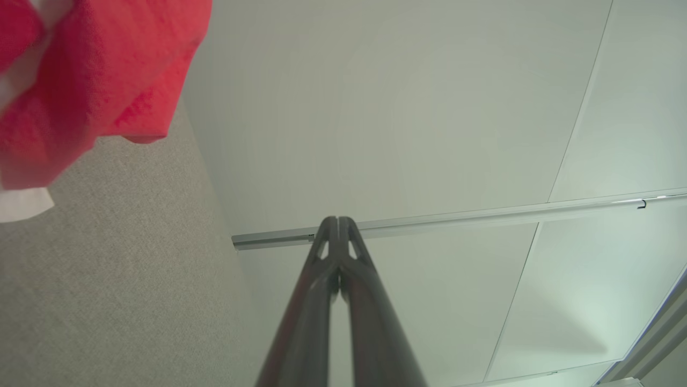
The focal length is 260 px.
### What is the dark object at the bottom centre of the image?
It is a gripper with two slender fingers that meet at the tip.

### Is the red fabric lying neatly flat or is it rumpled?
It is rumpled.

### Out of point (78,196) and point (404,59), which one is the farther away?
Point (404,59)

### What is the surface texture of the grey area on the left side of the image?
The grey area has a fine, speckled texture.

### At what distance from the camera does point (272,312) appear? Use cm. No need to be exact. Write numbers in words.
Ninety-five centimetres

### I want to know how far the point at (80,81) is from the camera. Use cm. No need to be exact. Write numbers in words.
Nine centimetres

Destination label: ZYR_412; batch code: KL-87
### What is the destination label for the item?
ZYR_412

